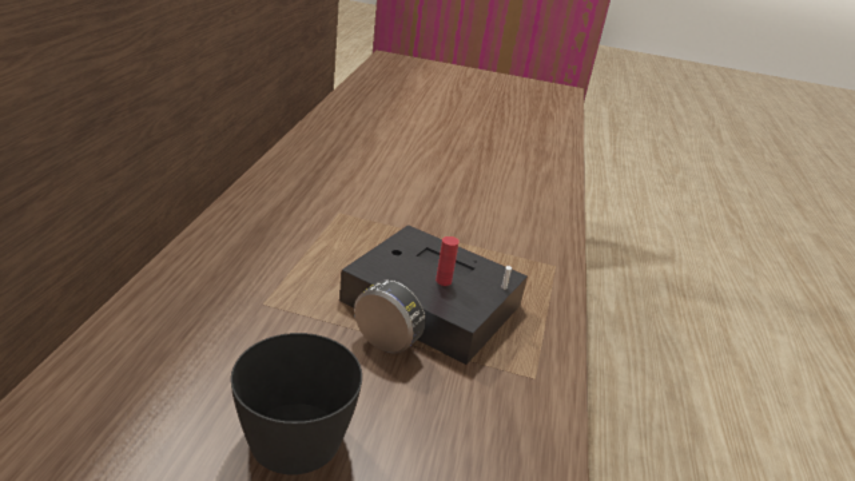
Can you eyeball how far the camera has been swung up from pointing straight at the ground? Approx. 59 deg
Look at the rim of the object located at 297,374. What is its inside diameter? Approx. 0.120 m
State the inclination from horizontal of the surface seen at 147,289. Approx. 0 deg
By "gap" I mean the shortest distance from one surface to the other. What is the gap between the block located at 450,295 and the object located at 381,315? Approx. 0.014 m
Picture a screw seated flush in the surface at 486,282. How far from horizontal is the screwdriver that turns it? Approx. 90 deg
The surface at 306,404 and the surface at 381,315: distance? Approx. 0.133 m
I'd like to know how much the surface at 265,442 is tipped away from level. Approx. 79 deg
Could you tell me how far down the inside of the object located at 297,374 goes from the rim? Approx. 0.085 m
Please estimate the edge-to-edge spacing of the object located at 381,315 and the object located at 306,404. Approx. 0.102 m
